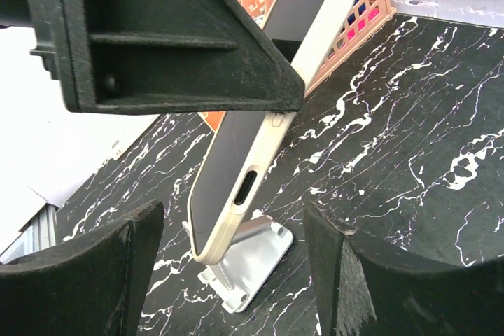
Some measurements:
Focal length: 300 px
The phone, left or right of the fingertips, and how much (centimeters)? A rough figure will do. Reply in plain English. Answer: Laterally, the phone lies away from the gripper tips by 1 cm to the right.
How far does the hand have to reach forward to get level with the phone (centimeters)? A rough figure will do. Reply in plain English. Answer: Measured along the approach axis, the fingertips are short of the phone by 3 cm.
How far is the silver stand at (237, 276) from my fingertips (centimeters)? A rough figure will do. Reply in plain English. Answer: The gap from the gripper tips to the silver stand is around 23 cm.
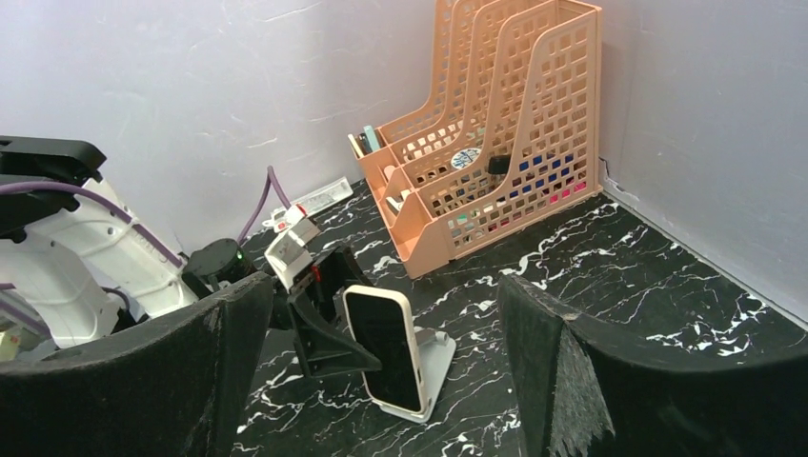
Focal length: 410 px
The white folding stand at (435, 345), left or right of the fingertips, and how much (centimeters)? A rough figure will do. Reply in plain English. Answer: Laterally, the white folding stand lies away from the gripper tips by 5 cm to the right.
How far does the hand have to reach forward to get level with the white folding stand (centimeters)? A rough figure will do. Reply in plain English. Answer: Measured along the approach axis, the fingertips are short of the white folding stand by 14 cm.
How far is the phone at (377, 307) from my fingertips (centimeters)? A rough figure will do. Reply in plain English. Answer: The gap from the gripper tips to the phone at (377, 307) is around 26 cm.
